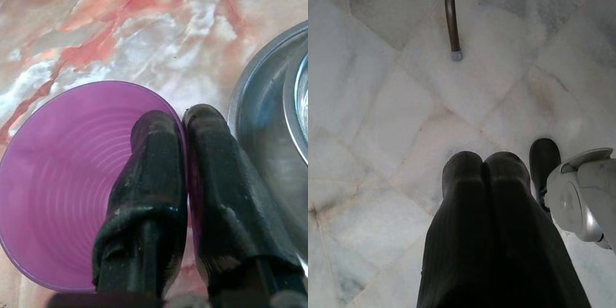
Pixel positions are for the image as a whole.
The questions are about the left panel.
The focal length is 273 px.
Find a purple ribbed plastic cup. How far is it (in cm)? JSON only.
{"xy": [63, 181], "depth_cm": 12.6}
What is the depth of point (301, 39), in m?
0.203
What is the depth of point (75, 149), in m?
0.128
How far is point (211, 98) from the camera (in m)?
0.217
